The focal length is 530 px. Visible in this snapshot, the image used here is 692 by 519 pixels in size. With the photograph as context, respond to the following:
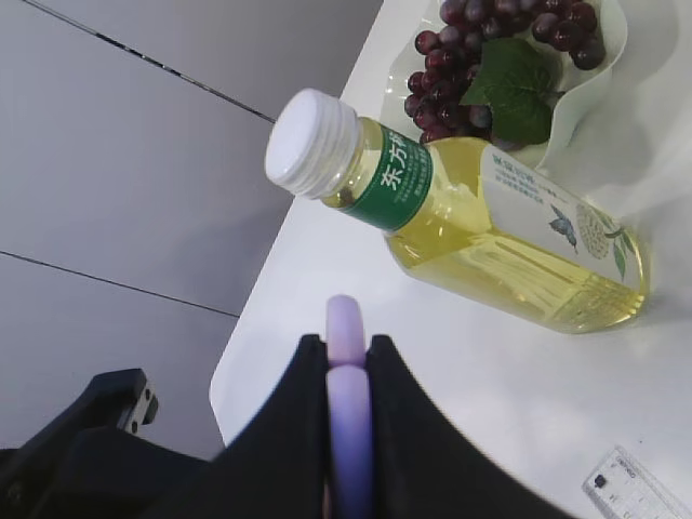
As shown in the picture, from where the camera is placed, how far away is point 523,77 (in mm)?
356

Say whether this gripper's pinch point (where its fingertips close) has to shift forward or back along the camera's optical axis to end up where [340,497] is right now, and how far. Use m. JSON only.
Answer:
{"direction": "back", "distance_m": 0.036}

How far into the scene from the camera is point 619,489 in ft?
0.85

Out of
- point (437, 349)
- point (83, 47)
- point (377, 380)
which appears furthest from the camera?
point (83, 47)

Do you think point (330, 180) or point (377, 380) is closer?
point (377, 380)

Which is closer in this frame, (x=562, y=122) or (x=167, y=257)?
(x=562, y=122)

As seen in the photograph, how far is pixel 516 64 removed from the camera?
354mm

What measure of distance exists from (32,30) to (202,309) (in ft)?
1.90

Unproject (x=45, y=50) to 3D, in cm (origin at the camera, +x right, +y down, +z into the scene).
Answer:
(-47.4, -29.6, 83.8)

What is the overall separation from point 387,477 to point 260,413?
24 millimetres

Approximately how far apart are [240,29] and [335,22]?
0.611ft

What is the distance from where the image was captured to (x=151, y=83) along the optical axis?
0.92 metres

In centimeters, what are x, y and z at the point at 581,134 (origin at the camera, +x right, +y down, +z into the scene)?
(15.2, -6.8, 35.0)

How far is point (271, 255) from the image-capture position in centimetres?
72.2

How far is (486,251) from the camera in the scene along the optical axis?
0.23 metres

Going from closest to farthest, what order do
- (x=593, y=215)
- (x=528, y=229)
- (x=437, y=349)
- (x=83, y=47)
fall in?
(x=528, y=229), (x=593, y=215), (x=437, y=349), (x=83, y=47)

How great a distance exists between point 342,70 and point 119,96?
1.367ft

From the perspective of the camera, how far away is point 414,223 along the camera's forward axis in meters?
0.22

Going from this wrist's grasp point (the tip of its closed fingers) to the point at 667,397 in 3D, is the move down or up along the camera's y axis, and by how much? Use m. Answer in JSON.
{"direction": "down", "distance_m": 0.050}

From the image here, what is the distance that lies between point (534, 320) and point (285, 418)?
0.23 meters

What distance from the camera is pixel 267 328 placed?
657 millimetres

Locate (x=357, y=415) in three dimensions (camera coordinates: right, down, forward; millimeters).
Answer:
(1, 30, 89)

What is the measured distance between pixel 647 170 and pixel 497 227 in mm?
140

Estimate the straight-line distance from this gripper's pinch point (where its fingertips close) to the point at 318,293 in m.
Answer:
0.46

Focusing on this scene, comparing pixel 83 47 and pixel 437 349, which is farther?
pixel 83 47

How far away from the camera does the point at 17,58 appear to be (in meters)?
0.82

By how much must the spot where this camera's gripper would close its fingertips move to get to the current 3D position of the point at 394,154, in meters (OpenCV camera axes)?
(0.019, -0.059, 0.089)
